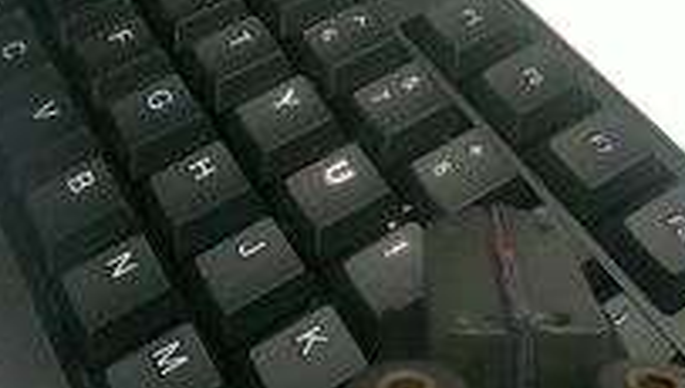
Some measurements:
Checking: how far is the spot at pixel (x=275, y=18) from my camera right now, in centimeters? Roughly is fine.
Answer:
Around 15 cm
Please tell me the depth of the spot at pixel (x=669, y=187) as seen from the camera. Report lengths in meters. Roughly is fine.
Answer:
Around 0.12 m
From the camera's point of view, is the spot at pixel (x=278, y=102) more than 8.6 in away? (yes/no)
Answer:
No
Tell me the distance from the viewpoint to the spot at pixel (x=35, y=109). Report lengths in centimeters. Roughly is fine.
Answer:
Around 14 cm
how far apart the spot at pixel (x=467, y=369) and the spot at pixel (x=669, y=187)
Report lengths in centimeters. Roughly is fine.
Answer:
Around 6 cm
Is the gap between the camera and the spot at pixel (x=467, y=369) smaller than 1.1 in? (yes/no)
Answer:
No
